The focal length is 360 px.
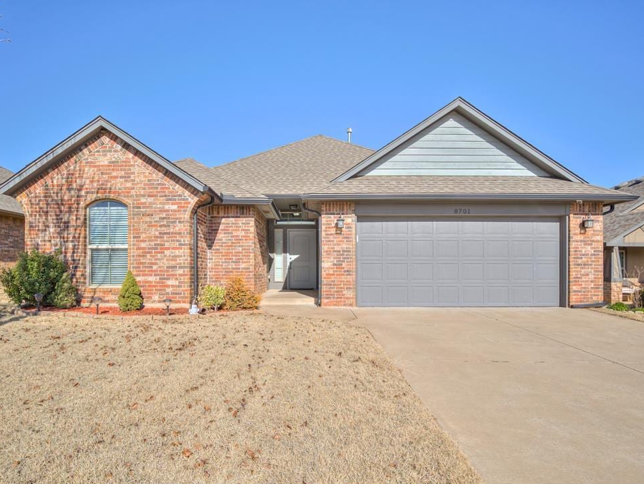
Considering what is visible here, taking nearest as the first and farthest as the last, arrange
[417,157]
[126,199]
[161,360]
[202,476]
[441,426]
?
[202,476], [441,426], [161,360], [126,199], [417,157]

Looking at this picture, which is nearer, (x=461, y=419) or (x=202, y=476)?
(x=202, y=476)

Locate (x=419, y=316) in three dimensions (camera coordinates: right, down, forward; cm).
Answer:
(238, 183, 872)

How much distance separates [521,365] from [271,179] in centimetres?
963

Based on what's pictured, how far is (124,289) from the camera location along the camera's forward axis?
8105 mm

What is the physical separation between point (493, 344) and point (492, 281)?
4410mm

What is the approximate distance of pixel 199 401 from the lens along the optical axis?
3.73 m

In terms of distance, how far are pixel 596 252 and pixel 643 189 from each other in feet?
29.1

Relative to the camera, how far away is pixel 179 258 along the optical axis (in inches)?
342

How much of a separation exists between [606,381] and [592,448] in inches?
81.7

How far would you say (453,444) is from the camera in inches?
119

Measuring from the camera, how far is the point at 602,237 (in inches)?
406

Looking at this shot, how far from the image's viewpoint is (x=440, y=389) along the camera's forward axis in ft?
14.0

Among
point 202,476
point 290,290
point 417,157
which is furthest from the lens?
point 290,290

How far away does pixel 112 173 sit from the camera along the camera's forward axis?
28.8ft

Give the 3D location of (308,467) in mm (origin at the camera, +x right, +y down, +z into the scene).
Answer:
(-103, 1677, 2626)

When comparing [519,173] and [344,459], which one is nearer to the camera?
[344,459]

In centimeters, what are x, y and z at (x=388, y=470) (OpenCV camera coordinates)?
(49, 167, 260)

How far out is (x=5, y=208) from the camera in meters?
14.2

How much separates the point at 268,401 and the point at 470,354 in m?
3.55

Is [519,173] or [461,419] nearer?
[461,419]

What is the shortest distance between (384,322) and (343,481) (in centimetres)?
568

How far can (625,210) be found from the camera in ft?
45.4
